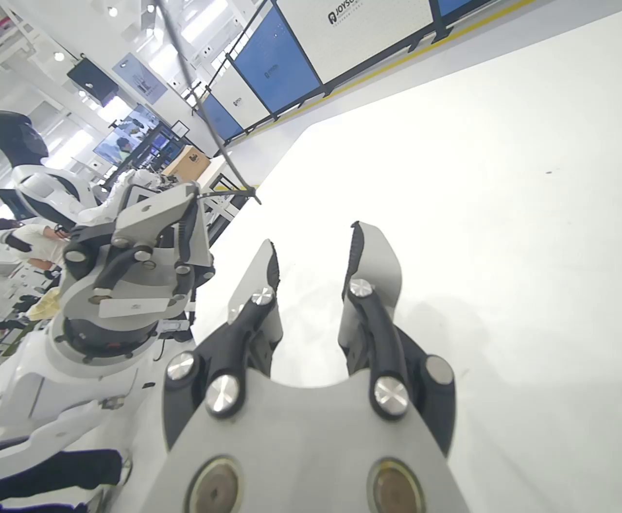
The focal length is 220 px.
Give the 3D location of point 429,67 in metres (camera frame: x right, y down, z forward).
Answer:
(0.819, -1.378, 1.727)

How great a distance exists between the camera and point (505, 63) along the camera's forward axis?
297mm

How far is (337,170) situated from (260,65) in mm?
3474

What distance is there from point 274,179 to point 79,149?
5008mm

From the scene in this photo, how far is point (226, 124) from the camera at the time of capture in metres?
4.292

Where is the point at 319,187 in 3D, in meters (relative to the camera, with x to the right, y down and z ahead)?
(-0.015, -0.099, 0.407)

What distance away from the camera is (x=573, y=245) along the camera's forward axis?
0.501 ft

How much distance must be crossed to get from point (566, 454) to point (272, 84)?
3889mm

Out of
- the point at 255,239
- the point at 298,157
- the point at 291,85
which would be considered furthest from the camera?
the point at 291,85

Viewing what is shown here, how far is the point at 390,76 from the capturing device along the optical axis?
202.6 cm

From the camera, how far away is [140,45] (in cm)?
361.5

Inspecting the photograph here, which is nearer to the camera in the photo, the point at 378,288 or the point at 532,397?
the point at 378,288

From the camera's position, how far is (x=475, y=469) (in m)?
0.123

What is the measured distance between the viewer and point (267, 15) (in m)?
2.354

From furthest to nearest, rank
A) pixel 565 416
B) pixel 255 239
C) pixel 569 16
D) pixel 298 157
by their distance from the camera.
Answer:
pixel 569 16 > pixel 298 157 > pixel 255 239 > pixel 565 416

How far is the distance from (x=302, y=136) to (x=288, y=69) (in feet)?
9.613

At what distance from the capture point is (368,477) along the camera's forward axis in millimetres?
45

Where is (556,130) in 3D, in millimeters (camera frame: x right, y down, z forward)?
(216, -104, 204)

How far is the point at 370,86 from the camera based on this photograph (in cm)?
217.8

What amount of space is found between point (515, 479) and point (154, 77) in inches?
216.96

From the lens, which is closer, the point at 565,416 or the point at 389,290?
the point at 389,290

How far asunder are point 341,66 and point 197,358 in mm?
3145

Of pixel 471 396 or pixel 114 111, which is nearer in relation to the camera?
pixel 471 396
